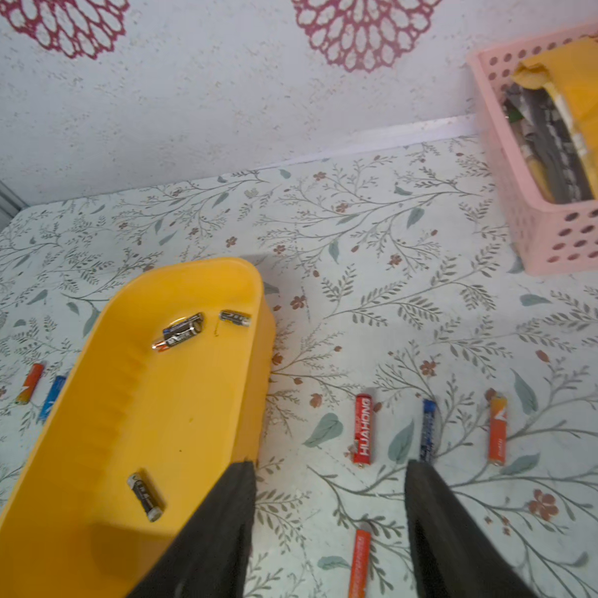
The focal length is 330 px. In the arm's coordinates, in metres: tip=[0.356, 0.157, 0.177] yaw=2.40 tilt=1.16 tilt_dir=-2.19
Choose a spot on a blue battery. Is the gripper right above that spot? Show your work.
Blue battery: pixel (427, 403)
Where the gripper would land: (398, 540)
Error right in the picture ≈ 0.032 m
Error up in the picture ≈ 0.079 m
Picture right, in the arm's axes = (cos(yaw), sin(yaw)) = (cos(2.40), sin(2.40)) = (-0.737, 0.675)
Picture up, in the arm's axes = (-sin(yaw), cos(yaw)) = (-0.675, -0.737)
Move = error right · picture right + error up · picture up = 0.032 · (-0.737, 0.675) + 0.079 · (-0.675, -0.737) = (-0.077, -0.037) m
Goal = tip + move = (0.356, 0.157) + (-0.077, -0.037) = (0.279, 0.120) m
Distance to move = √((-0.077)² + (-0.037)²) = 0.085 m
Lined up (within 0.02 m)? 0.085 ≥ 0.02, so no
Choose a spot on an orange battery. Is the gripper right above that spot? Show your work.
Orange battery: pixel (497, 405)
Where the gripper would land: (398, 540)
Error right in the picture ≈ 0.081 m
Error up in the picture ≈ 0.073 m
Picture right, in the arm's axes = (cos(yaw), sin(yaw)) = (cos(2.40), sin(2.40)) = (-0.737, 0.675)
Picture up, in the arm's axes = (-sin(yaw), cos(yaw)) = (-0.675, -0.737)
Move = error right · picture right + error up · picture up = 0.081 · (-0.737, 0.675) + 0.073 · (-0.675, -0.737) = (-0.109, 0.001) m
Goal = tip + move = (0.356, 0.157) + (-0.109, 0.001) = (0.247, 0.158) m
Distance to move = √((-0.109)² + 0.001²) = 0.109 m
Lined up (within 0.02 m)? 0.109 ≥ 0.02, so no
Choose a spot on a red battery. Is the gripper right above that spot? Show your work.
Red battery: pixel (364, 401)
Where the gripper would land: (398, 540)
Error right in the picture ≈ -0.014 m
Error up in the picture ≈ 0.082 m
Picture right, in the arm's axes = (cos(yaw), sin(yaw)) = (cos(2.40), sin(2.40)) = (-0.737, 0.675)
Picture up, in the arm's axes = (-sin(yaw), cos(yaw)) = (-0.675, -0.737)
Move = error right · picture right + error up · picture up = -0.014 · (-0.737, 0.675) + 0.082 · (-0.675, -0.737) = (-0.045, -0.070) m
Goal = tip + move = (0.356, 0.157) + (-0.045, -0.070) = (0.311, 0.087) m
Distance to move = √((-0.045)² + (-0.070)²) = 0.083 m
Lined up (within 0.02 m)? 0.083 ≥ 0.02, so no
